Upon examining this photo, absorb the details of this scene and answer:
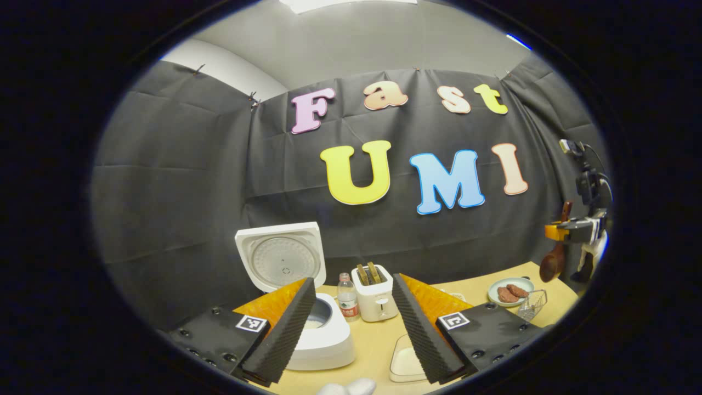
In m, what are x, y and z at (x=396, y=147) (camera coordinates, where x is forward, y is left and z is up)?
(0.840, -0.236, 0.303)

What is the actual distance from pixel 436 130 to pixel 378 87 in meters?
0.478

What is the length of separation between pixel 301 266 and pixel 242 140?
1033 mm

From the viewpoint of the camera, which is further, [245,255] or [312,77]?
[312,77]

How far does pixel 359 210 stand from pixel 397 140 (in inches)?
17.90

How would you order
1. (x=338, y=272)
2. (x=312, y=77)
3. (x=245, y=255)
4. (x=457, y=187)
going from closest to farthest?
(x=245, y=255)
(x=457, y=187)
(x=338, y=272)
(x=312, y=77)

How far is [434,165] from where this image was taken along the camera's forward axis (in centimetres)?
79.2

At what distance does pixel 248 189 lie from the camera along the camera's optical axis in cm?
100.1

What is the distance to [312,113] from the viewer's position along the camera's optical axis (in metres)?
0.959

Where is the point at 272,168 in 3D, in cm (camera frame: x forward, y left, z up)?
(97.8, 47.7, 21.2)

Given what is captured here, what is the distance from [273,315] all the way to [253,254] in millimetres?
465

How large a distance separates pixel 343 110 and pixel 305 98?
32.0 centimetres

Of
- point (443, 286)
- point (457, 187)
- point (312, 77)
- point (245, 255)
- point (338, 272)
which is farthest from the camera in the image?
point (312, 77)

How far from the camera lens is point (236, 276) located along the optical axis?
0.773m

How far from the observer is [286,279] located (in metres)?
0.510

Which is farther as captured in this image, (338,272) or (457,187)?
(338,272)

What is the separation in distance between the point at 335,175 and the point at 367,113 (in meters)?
0.452

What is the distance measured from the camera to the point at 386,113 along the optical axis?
0.855 metres

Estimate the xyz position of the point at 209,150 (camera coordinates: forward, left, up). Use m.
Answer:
(0.727, 0.815, 0.323)

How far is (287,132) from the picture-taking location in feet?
3.219

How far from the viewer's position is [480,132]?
727mm

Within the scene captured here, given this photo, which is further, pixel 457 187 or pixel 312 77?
pixel 312 77

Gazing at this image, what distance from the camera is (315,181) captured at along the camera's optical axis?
0.925m
